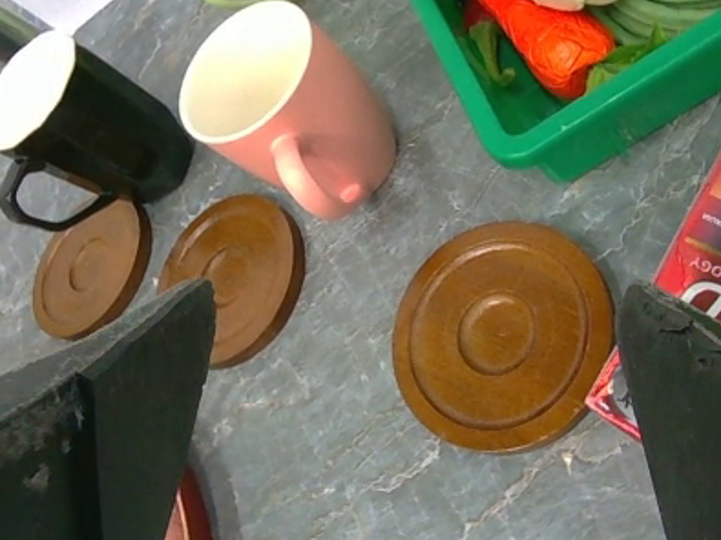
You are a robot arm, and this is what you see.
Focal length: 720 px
> Which object has the smaller distance to the gripper's fingertips, the black mug located at (66, 117) or the coaster located at (504, 314)?
The coaster
> Are the gripper's fingertips right or left of the pink mug located at (298, 93) from this viewpoint?
Right
> Where is the coaster located at (504, 314) vertically in the frame compared to the pink mug located at (298, 93), up or down?
Down
